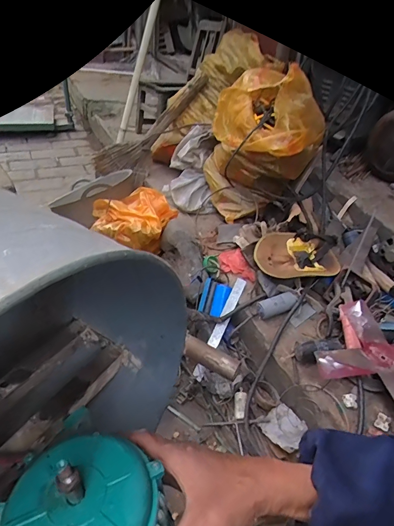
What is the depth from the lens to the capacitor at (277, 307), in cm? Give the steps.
Edges: (258, 312), (297, 297)
True span across the view ~ 11.8 cm
Apparent span = sqrt((297 - 258)**2 + (312 - 297)**2) = 42 px
Focal length ~ 380 px
Depth = focal length * true span / apparent span = 380 * 11.8 / 42 = 106.8 cm
